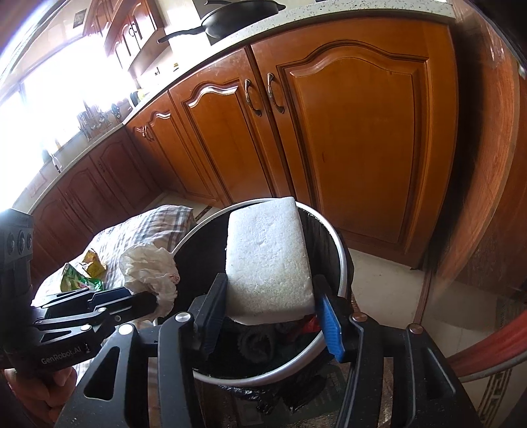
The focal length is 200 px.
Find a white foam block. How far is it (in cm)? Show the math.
Location: (267, 260)
Opposite edges: (225, 267), (307, 257)
Size in the image = sqrt((307 - 225)^2 + (267 - 257)^2) = 83 px
True size ≈ 4.9 cm
Depth = focal length * true size / size in the image = 200 * 4.9 / 83 = 11.8 cm
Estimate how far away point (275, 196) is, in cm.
74.0
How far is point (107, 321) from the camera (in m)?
0.093
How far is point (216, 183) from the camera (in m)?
0.921
